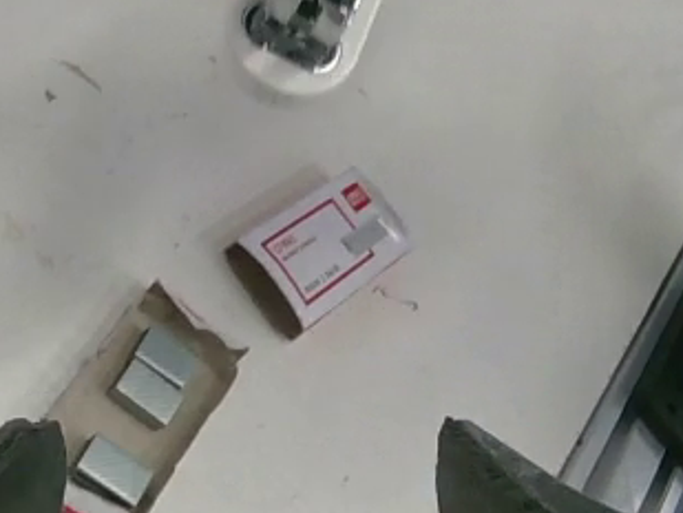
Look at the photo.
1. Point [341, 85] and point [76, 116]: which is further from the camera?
Point [341, 85].
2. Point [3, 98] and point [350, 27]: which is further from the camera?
Point [3, 98].
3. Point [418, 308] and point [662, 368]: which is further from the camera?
Point [662, 368].
